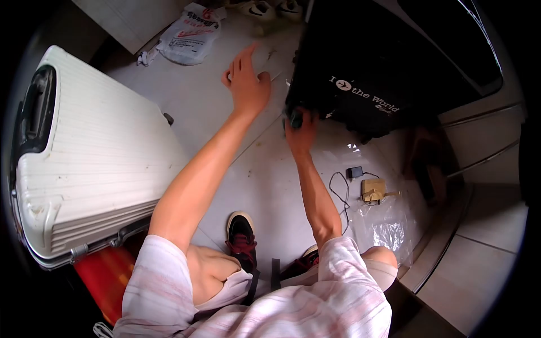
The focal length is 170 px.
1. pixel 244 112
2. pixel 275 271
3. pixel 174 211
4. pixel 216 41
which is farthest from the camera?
pixel 216 41

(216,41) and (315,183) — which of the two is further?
(216,41)

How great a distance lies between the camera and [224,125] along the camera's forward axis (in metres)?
0.285

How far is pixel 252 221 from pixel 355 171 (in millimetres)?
462

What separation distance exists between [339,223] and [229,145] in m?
0.326

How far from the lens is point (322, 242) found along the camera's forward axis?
1.242ft

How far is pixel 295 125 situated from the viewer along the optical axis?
1.456 ft

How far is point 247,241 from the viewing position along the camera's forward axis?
0.587 m

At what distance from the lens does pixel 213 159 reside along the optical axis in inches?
10.19

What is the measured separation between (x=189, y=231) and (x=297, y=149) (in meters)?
0.353

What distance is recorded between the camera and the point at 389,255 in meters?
0.273

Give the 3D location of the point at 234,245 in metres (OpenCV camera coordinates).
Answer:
(-0.135, 0.308, 0.584)

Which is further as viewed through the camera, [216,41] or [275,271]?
[216,41]

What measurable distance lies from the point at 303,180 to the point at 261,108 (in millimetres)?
236

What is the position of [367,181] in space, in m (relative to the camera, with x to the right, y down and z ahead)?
(0.421, 0.080, 0.660)

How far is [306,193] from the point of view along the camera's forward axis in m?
0.452

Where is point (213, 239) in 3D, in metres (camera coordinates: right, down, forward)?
(-0.238, 0.324, 0.650)

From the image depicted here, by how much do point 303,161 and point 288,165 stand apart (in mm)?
203

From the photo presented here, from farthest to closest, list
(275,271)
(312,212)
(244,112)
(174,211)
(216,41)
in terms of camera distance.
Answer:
(216,41) > (275,271) > (312,212) > (244,112) > (174,211)

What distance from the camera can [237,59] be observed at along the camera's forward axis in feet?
0.929

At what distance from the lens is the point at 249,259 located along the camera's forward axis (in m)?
0.551

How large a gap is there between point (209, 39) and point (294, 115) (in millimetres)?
672

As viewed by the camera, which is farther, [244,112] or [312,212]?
[312,212]
